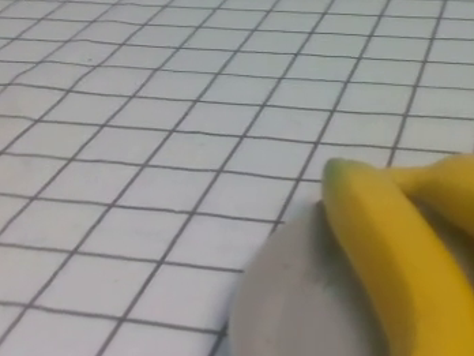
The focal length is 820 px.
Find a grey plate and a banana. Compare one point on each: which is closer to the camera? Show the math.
Grey plate: at (303, 323), depth ≈ 36.6 cm
Banana: at (420, 293), depth ≈ 32.0 cm
Comparison: 32.0 < 36.6
Closer to the camera: banana
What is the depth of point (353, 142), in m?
0.508
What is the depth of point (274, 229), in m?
0.431
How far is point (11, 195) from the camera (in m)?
0.476
